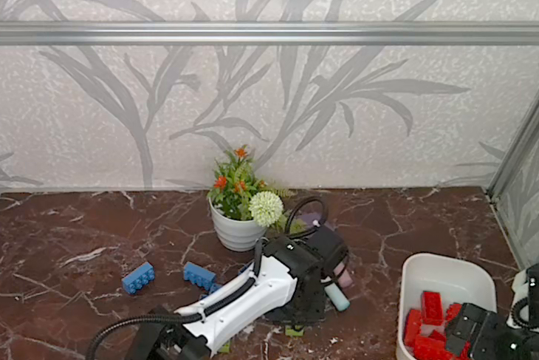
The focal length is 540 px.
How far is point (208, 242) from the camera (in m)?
1.144
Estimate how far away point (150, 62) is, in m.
1.031
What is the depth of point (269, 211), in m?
0.988
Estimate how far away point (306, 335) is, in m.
1.004
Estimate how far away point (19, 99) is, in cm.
108.6
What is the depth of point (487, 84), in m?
1.071
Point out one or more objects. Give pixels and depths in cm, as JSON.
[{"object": "red lego cluster brick", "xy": [414, 317], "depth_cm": 103.5}, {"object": "red lego in tray", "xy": [431, 311], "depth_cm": 100.4}, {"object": "potted flower plant", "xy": [240, 201], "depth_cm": 102.0}]
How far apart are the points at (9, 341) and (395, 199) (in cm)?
85.6
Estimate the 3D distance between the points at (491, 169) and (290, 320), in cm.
65.9
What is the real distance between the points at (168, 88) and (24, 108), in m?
0.298
